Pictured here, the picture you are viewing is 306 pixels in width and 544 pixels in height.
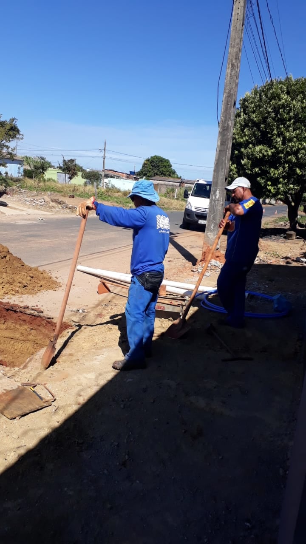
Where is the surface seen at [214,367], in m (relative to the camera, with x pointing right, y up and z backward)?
(0.64, -1.01, -4.09)

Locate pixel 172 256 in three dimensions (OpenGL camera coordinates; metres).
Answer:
(0.57, 0.47, -11.42)

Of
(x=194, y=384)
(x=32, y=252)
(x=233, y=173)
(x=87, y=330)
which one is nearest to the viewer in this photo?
(x=194, y=384)

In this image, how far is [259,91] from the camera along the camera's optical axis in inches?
529

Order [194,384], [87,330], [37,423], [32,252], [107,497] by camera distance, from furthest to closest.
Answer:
[32,252] > [87,330] > [194,384] > [37,423] > [107,497]

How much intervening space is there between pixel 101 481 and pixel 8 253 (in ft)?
18.4

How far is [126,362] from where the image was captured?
4.02 m

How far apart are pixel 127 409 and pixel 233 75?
8648 millimetres

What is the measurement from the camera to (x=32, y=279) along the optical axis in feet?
23.4

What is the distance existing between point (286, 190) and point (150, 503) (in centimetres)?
1229

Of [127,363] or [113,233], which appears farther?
[113,233]

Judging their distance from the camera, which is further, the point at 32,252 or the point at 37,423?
the point at 32,252

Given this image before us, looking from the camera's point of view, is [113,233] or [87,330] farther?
[113,233]

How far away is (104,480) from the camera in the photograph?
2625 mm

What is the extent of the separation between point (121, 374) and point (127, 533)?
5.81 feet

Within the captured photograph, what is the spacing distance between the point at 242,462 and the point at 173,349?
1861 mm

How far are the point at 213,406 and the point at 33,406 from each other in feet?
5.09

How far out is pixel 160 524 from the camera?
2316 mm

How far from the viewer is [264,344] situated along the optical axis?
15.8 feet

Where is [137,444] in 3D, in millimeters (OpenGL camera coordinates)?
(-115, -1315, -2965)

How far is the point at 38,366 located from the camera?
166 inches

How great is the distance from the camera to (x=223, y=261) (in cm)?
985

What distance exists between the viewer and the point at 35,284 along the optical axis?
23.1 feet
